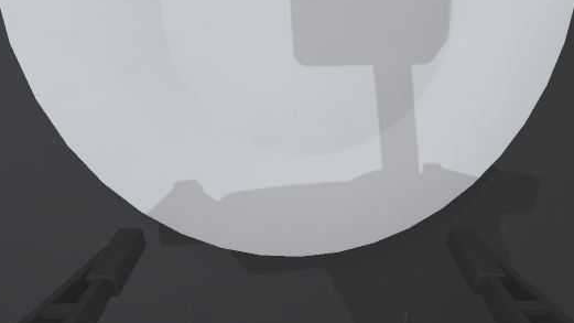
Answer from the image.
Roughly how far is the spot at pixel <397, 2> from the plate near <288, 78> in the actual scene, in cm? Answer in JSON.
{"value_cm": 5.5}

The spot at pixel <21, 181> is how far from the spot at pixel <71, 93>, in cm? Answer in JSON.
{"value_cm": 5.4}

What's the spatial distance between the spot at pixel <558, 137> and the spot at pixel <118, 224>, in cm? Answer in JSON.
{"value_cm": 23.0}

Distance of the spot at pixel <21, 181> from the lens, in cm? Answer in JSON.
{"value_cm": 15.0}

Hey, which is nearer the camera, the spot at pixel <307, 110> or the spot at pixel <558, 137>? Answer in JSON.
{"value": "spot at pixel <307, 110>"}

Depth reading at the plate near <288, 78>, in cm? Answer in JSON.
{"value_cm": 14.6}

